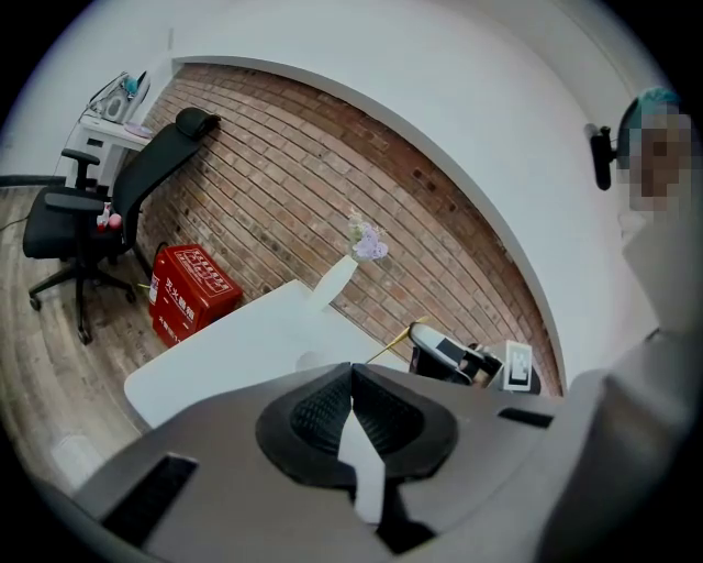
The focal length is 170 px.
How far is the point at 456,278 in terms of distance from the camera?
0.65 metres

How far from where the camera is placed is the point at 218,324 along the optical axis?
25.1 cm

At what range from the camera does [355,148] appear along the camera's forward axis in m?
0.56

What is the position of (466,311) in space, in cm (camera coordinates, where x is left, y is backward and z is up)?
(-53.0, -67.6, -13.9)

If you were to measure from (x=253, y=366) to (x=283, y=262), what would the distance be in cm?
48.9

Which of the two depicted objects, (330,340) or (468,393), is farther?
(330,340)

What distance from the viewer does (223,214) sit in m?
0.63

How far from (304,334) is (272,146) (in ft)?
2.54

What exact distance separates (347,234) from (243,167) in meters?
0.58

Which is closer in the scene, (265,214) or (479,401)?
(479,401)

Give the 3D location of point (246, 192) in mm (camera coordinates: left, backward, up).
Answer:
(462, -607, 391)

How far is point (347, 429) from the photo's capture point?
0.830 feet

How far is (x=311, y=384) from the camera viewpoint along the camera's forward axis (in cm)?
7.3

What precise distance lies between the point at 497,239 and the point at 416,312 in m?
0.51

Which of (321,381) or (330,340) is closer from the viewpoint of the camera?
(321,381)

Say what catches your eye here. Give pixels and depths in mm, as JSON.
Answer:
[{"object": "table", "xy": [237, 345], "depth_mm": 253}]

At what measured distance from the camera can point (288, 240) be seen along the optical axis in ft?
2.11

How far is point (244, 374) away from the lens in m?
0.22
